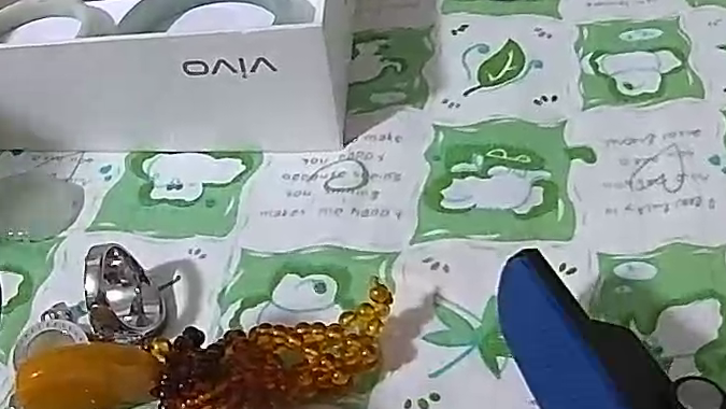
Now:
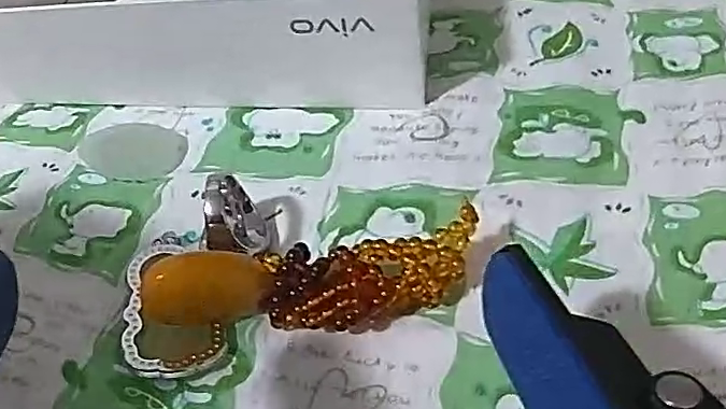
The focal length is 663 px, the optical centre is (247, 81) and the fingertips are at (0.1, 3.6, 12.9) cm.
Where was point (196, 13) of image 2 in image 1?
[83, 55]
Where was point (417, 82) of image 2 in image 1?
[333, 121]
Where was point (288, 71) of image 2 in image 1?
[188, 113]
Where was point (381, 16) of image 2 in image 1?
[283, 54]
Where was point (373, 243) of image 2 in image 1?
[271, 328]
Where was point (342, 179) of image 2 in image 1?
[246, 240]
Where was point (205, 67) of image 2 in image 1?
[100, 110]
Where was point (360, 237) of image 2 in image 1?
[262, 315]
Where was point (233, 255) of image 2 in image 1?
[116, 343]
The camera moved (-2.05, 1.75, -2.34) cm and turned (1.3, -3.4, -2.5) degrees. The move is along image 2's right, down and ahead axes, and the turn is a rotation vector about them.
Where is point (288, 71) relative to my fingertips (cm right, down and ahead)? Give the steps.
In image 1: (188, 113)
Lens distortion: small
Without the rotation = (188, 113) rotated by (-1.3, 3.4, 2.5) degrees = (226, 126)
Parallax in x = 226 - 288 = -62 px
Pixels from centre = 226 - 247 = -21 px
Depth = (focal length × move right - pixels from centre × move ahead) / parallax = (663 × (-2.05) - (-21) × (-2.34)) / (-62) = (-1359.15 - 49.14) / (-62) = -1408.29 / (-62) = 22.7 cm
Right of the camera = (x - centre x) × depth / focal length = (288 - 247) × 22.7 / 663 = 1.4 cm
Down from the camera = (y - centre y) × depth / focal length = (71 - 81) × 22.7 / 663 = -0.3 cm
Offset = (right, down, depth) - fingertips = (1.4, -0.3, 22.7) - (0.1, 3.6, 12.9) = (1.3, -3.9, 9.8) cm
If I closed now, would that point be between the fingertips? no
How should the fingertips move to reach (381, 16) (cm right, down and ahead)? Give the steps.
In image 1: (283, 54)
Lens distortion: small
Without the rotation = (283, 54) rotated by (-1.3, 3.4, 2.5) degrees = (323, 71)
Parallax in x = 323 - 381 = -58 px
Pixels from centre = 323 - 247 = 76 px
Depth = (focal length × move right - pixels from centre × move ahead) / parallax = (663 × (-2.05) - 76 × (-2.34)) / (-58) = (-1359.15 - (-177.84)) / (-58) = -1181.31 / (-58) = 20.4 cm
Right of the camera = (x - centre x) × depth / focal length = (381 - 247) × 20.4 / 663 = 4.1 cm
Down from the camera = (y - centre y) × depth / focal length = (16 - 81) × 20.4 / 663 = -2.0 cm
Offset = (right, down, depth) - fingertips = (4.1, -2.0, 20.4) - (0.1, 3.6, 12.9) = (4.0, -5.6, 7.5) cm
If I closed now, would that point be between the fingertips? no
